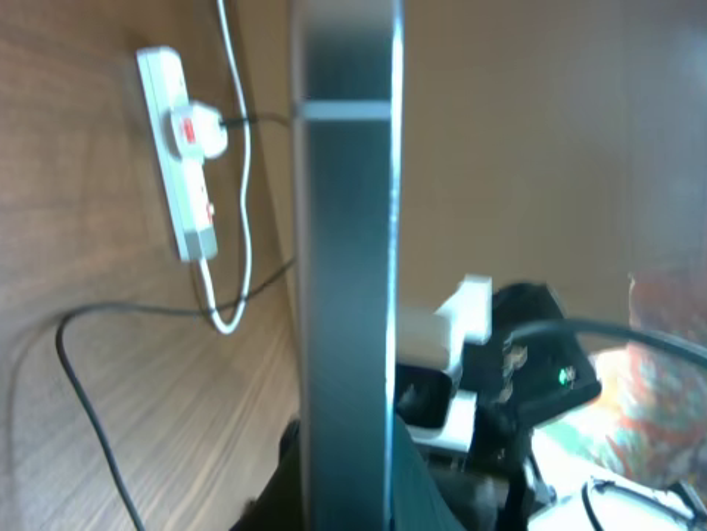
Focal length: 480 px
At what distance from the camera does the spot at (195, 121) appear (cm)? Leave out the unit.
44
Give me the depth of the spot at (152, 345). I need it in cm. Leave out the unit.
41
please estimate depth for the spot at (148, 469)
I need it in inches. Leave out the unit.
15
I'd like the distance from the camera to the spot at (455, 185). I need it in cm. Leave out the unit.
85
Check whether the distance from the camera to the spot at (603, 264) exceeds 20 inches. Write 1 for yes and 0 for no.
1
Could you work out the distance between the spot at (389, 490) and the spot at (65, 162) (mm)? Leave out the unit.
351
